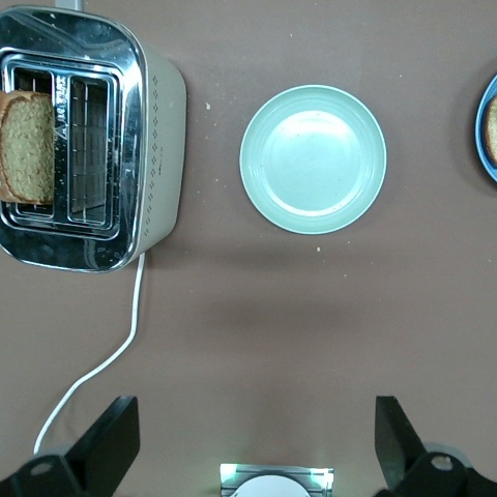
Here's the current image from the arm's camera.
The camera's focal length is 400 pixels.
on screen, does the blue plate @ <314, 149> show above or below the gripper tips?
In the picture, the blue plate @ <314, 149> is above the gripper tips.
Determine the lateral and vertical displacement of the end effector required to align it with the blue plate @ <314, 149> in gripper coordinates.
It's 5.2 centimetres right and 17.1 centimetres up in the gripper's frame.
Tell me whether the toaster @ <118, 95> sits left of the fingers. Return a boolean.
true
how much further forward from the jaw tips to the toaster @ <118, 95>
Roughly 22.8 centimetres.
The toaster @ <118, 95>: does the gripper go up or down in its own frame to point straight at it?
In the end effector's frame, pointing straight at the toaster @ <118, 95> requires the gripper to move up.
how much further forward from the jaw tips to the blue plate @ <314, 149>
41.1 centimetres.
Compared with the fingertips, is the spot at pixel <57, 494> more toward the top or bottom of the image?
The spot at pixel <57, 494> is nearer the bottom of the image than the fingertips.
